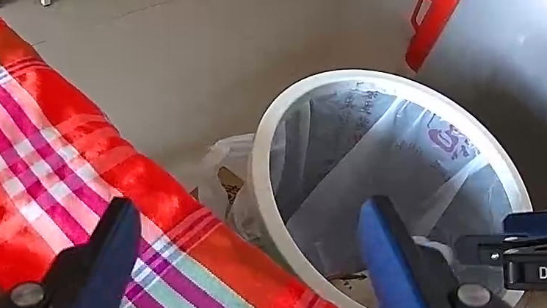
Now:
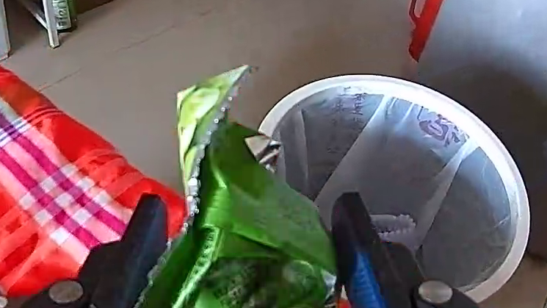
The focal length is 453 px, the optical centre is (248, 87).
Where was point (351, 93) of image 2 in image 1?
[363, 90]
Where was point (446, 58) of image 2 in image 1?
[448, 70]
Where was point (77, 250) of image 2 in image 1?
[50, 232]
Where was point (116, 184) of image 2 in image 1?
[103, 158]
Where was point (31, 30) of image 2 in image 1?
out of view
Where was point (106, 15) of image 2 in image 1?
out of view
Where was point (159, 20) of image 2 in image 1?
out of view
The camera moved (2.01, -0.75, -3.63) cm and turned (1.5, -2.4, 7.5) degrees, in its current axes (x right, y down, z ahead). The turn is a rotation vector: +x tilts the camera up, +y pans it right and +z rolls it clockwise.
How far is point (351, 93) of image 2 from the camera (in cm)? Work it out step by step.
In image 1: (363, 90)
Lens distortion: small
Without the rotation = (363, 90) rotated by (-1.5, 2.4, -7.5) degrees = (384, 85)
Disparity in x = 384 - 351 = 33 px
Pixels from centre = 384 - 248 = 136 px
Depth = (focal length × move right - pixels from centre × move ahead) / disparity = (453 × 2.01 - 136 × (-3.63)) / 33 = (910.53 - (-493.68)) / 33 = 1404.21 / 33 = 42.6 cm
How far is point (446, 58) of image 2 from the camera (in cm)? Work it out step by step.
In image 1: (448, 70)
Lens distortion: too large to triangulate
Depth ≈ 75.6 cm
